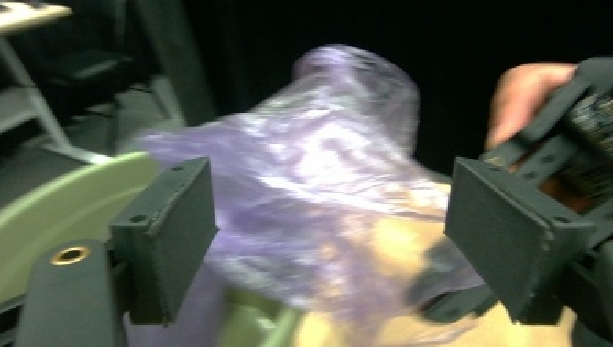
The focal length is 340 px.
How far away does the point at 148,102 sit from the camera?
2230 millimetres

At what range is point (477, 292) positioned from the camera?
0.134 m

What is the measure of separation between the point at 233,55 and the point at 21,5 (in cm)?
93.3

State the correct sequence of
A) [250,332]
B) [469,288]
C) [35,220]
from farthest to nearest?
[250,332] → [35,220] → [469,288]

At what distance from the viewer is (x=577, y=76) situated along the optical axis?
14.6 centimetres

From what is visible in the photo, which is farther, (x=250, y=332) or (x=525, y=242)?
(x=250, y=332)

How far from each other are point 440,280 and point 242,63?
3.999 feet

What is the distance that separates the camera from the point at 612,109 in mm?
137

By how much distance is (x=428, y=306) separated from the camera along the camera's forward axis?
0.138 metres

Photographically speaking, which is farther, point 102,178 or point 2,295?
point 102,178

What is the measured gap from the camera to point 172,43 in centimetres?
136.6

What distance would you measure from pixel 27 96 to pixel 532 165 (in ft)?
7.076

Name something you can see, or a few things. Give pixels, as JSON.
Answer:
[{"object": "bag", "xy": [326, 159]}]

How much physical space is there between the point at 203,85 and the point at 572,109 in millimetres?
1514

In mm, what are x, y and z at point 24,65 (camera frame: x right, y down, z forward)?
(-1409, -542, 1686)

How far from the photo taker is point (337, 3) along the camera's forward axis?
788 millimetres

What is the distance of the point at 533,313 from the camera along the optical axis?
70mm

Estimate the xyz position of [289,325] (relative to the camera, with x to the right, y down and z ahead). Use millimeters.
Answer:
(-8, 72, 160)
